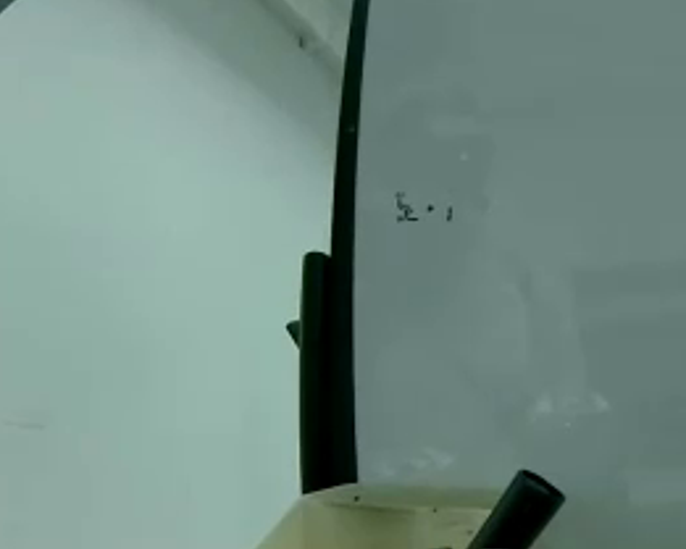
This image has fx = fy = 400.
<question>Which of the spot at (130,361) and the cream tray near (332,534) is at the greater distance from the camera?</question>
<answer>The spot at (130,361).</answer>
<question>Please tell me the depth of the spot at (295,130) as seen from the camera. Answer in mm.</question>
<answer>2417 mm.</answer>
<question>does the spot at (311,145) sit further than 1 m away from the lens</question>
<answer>Yes.</answer>
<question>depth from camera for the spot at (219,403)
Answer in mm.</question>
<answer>1679 mm.</answer>
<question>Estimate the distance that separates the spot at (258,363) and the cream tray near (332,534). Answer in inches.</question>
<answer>70 in.</answer>
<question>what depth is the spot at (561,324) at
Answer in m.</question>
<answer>0.21 m.</answer>
